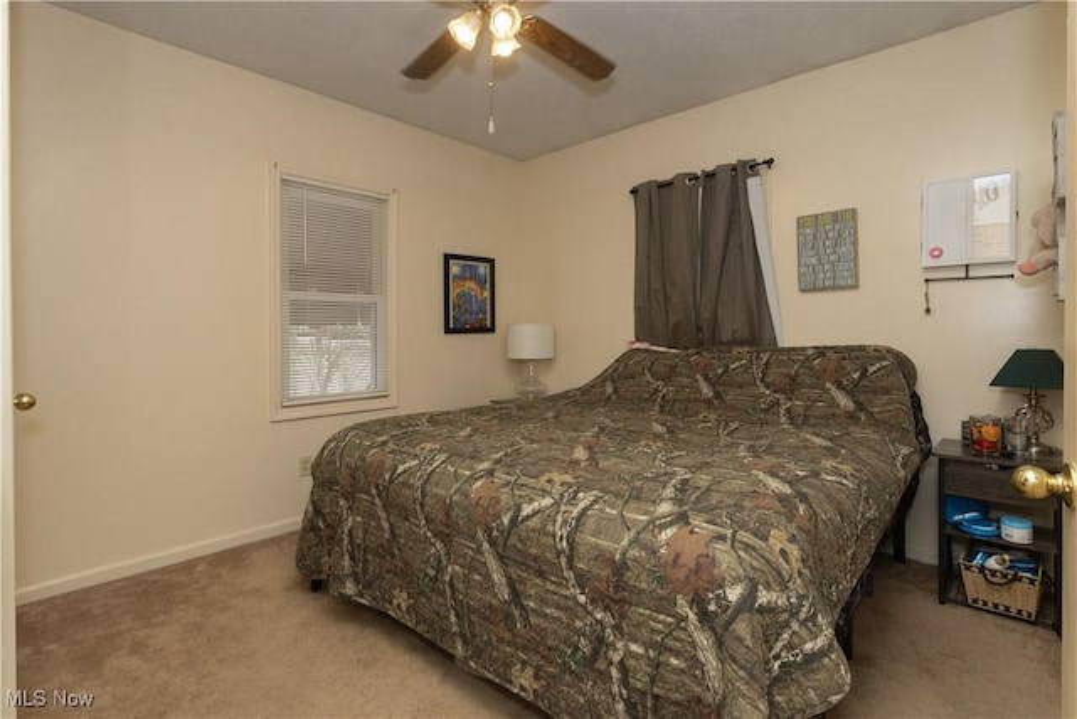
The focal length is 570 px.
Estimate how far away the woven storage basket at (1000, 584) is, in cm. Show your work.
Endpoints: (962, 584), (1043, 584)
Physical size ~ 31.3 cm
Size in the image = 1043 - 962 = 81 px
Distance from the camera = focal length * physical size / size in the image = 570 * 31.3 / 81 = 220.3 cm
